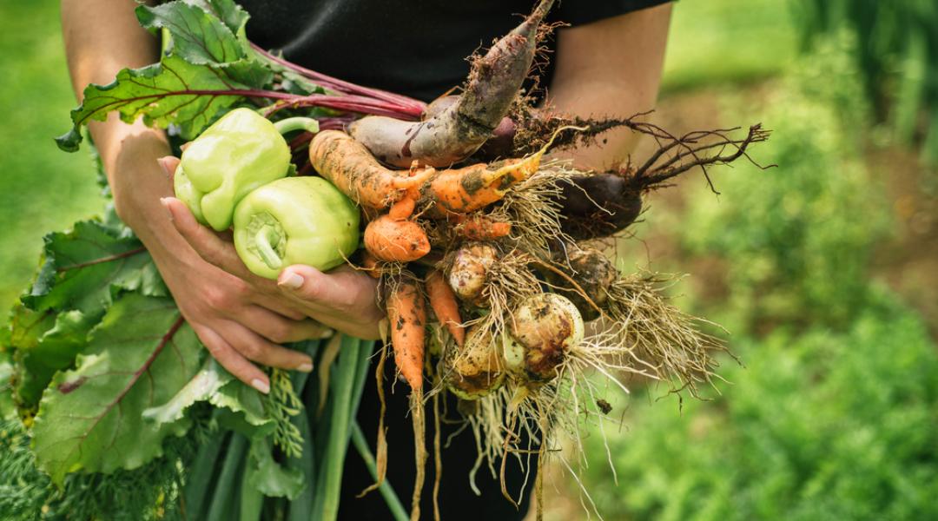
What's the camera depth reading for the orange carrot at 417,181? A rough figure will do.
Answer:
78 cm.
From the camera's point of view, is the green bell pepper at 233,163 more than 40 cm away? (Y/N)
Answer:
Y.
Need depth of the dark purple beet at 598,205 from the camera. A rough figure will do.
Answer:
82 cm.
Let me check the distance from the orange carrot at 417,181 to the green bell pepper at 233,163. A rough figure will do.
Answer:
12 cm.
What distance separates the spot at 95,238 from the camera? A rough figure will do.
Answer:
90 cm.
